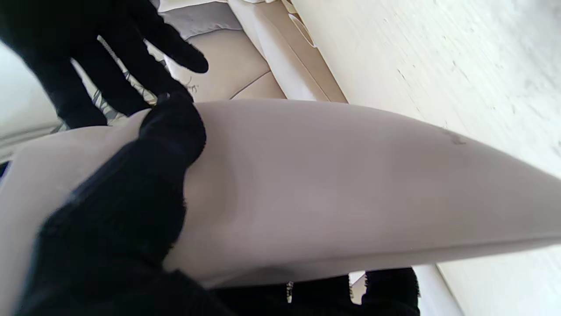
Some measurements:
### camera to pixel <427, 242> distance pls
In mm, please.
Roughly 87 mm.

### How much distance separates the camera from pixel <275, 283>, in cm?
It's about 8.2 cm away.

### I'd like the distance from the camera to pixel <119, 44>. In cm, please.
Roughly 15.7 cm.

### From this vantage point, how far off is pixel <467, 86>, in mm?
Close to 209 mm.

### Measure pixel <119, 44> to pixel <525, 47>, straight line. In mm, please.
I'd say 268 mm.

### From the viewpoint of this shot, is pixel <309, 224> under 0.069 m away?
No.

